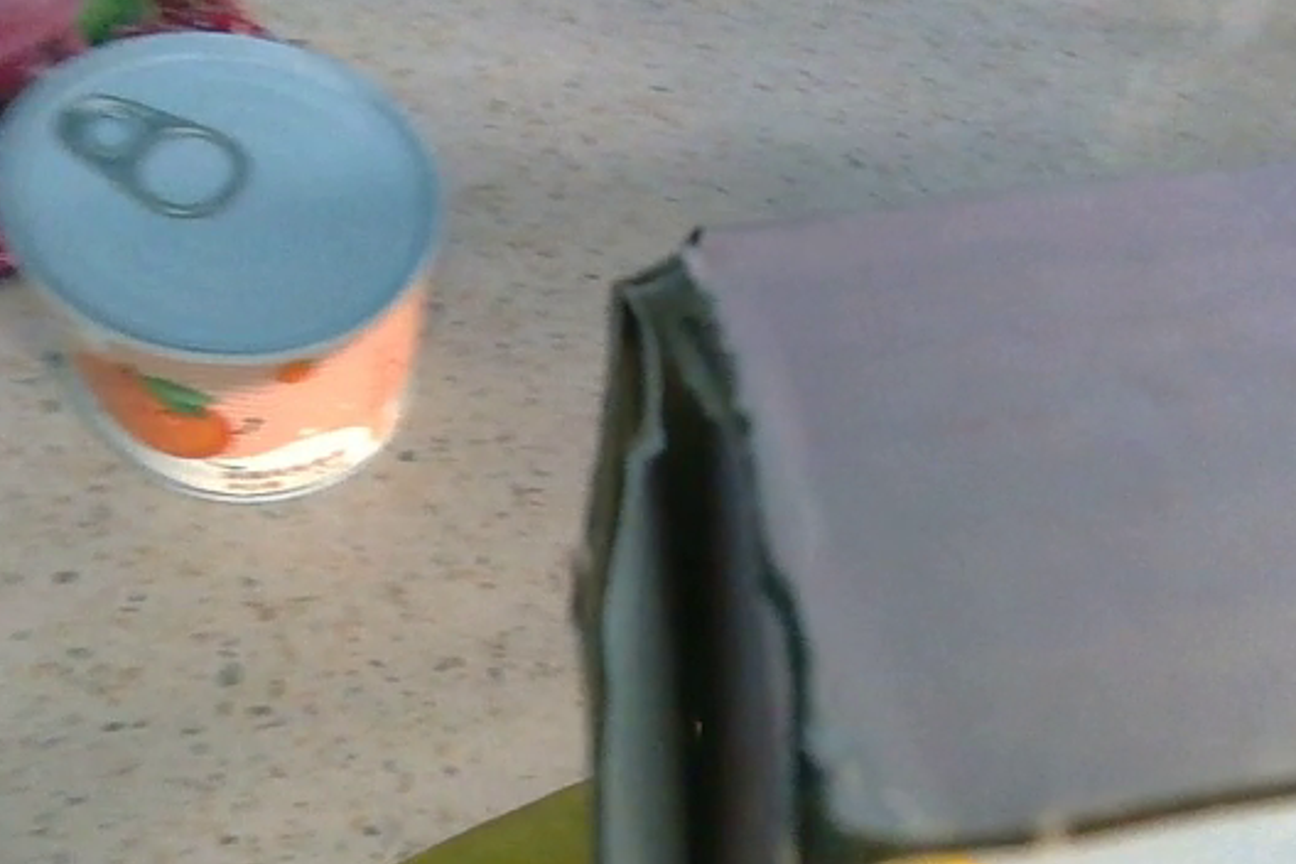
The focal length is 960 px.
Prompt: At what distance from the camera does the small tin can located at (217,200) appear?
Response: 6.9 inches

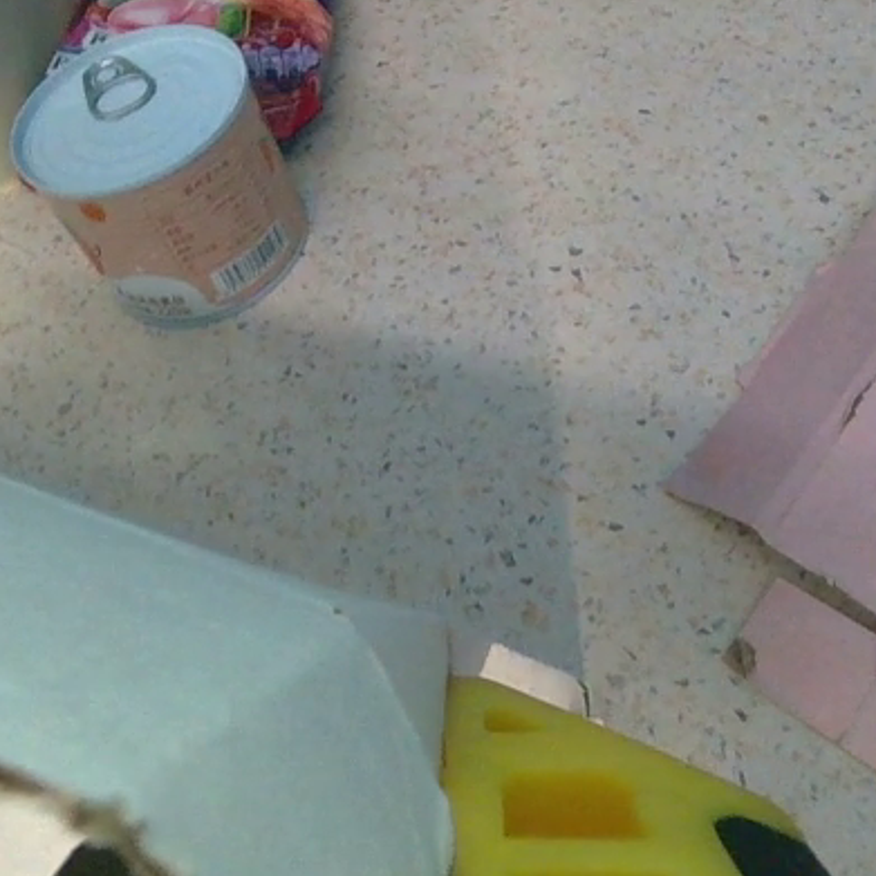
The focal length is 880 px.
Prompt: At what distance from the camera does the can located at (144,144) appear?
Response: 10.0 inches

